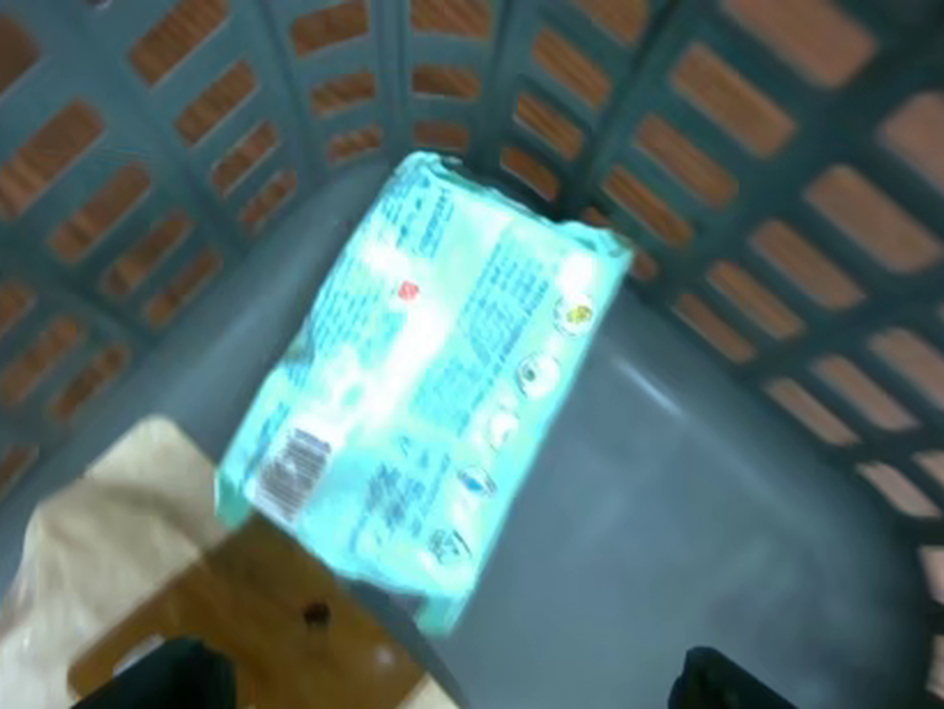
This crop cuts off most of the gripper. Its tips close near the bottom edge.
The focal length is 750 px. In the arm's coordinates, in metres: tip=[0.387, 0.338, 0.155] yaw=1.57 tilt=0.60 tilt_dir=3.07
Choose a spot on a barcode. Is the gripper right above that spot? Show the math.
Barcode: pixel (293, 470)
Where the gripper would land: (425, 597)
Offset right in the image: about -0.037 m
Offset up in the image: about 0.034 m
Image right, in the arm's axes = (cos(yaw), sin(yaw)) = (cos(1.57), sin(1.57)) = (0.001, 1.000)
Image up, in the arm's axes = (-sin(yaw), cos(yaw)) = (-1.000, 0.001)
Move = offset right * image right + offset up * image up = -0.037 * (0.001, 1.000) + 0.034 * (-1.000, 0.001) = (-0.034, -0.037) m
Target = tip + move = (0.387, 0.338) + (-0.034, -0.037) = (0.353, 0.301) m
Distance to move = sqrt((-0.034)^2 + (-0.037)^2) = 0.050 m
Lined up (within 0.02 m)? 0.050 >= 0.02, so no
